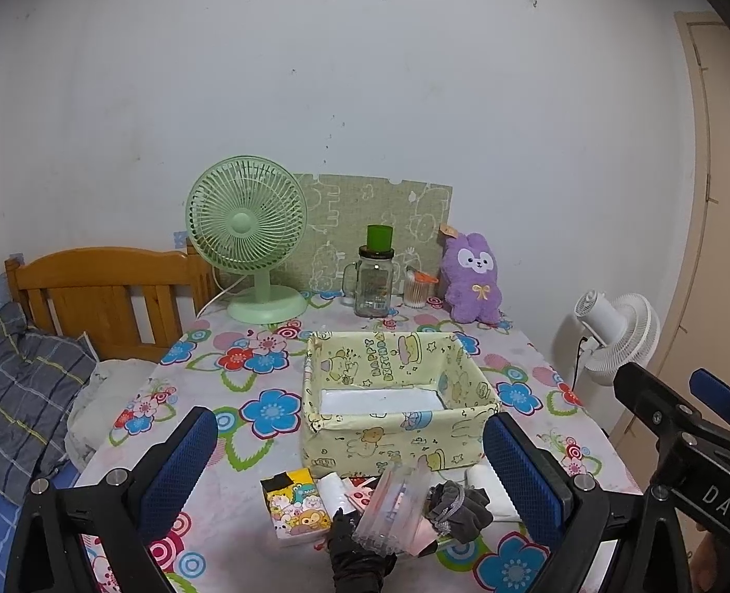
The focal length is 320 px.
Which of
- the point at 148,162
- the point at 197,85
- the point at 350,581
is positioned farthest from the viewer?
the point at 148,162

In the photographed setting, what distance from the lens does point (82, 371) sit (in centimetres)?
61.7

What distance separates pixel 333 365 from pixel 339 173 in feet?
1.526

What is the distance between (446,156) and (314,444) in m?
0.672

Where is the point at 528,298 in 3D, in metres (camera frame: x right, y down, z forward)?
(0.473, -0.001, 0.840)

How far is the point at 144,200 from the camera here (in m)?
0.654

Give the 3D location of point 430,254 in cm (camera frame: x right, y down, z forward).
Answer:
(16.3, -10.4, 77.6)

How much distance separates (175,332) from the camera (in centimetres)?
76.6

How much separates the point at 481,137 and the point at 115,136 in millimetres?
939

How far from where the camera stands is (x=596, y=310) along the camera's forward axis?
0.677 m

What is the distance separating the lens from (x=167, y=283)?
70.9 cm

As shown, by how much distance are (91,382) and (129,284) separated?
293 mm

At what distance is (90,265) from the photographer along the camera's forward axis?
26.04 inches

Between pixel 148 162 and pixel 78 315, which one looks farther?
pixel 78 315

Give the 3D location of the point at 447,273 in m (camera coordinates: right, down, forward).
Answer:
(0.188, -0.054, 0.712)

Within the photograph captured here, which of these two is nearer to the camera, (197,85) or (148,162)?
(197,85)

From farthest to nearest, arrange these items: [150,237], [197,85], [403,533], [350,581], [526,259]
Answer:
1. [526,259]
2. [150,237]
3. [197,85]
4. [403,533]
5. [350,581]

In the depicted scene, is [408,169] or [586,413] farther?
[408,169]

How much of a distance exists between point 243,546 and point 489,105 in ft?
3.007

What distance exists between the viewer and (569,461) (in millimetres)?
314

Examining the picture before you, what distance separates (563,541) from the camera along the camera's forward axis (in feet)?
0.140

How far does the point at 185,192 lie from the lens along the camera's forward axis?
2.177 feet

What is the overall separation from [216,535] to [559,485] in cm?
29.6
